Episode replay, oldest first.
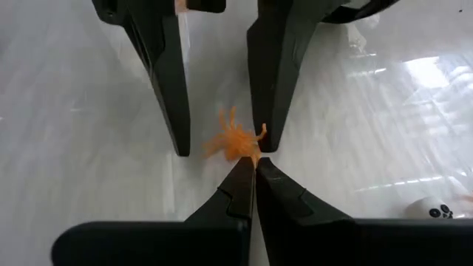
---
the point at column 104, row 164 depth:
0.10 meters
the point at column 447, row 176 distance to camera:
0.11 meters
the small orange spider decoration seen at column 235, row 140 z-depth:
0.11 meters
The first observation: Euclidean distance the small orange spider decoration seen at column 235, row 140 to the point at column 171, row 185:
0.03 meters
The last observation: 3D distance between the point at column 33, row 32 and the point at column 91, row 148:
0.09 meters
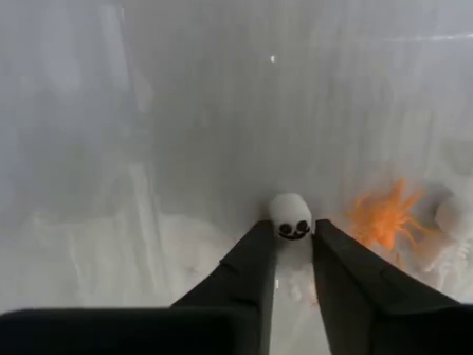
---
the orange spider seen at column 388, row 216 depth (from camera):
0.11 meters
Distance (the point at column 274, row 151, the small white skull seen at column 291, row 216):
0.02 meters
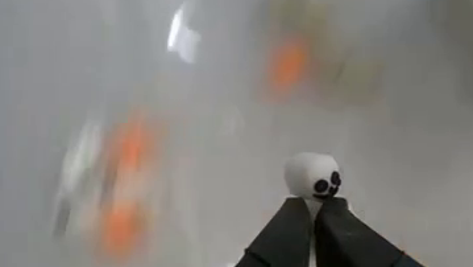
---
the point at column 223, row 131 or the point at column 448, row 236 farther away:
the point at column 223, row 131
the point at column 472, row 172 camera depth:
0.20 meters
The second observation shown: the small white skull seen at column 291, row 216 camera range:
0.10 meters
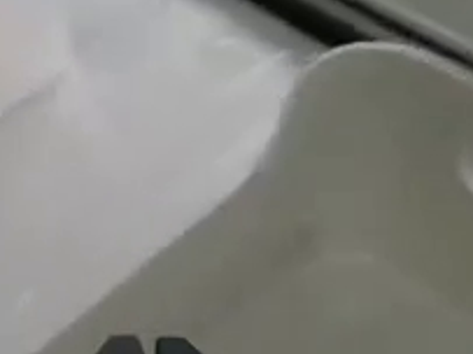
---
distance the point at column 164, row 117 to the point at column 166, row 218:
0.05 meters
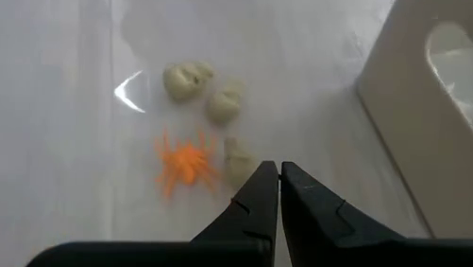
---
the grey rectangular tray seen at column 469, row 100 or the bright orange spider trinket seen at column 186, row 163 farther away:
the grey rectangular tray
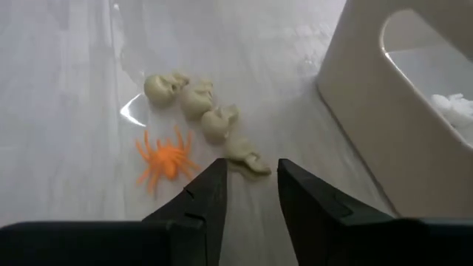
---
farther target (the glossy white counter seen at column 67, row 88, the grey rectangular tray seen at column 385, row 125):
the glossy white counter
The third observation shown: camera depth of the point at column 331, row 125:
0.22 meters
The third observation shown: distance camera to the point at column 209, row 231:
0.21 meters
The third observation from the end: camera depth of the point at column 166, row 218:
0.27 meters
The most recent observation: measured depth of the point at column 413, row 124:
0.09 meters
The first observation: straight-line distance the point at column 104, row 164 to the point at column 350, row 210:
0.11 meters
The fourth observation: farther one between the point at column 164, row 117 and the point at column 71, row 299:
the point at column 164, row 117
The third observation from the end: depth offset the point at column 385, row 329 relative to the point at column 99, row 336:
0.05 meters
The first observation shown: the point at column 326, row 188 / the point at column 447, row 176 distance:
0.06 meters
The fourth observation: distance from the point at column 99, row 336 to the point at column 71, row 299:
0.06 meters
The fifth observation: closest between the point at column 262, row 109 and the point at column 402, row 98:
the point at column 402, row 98
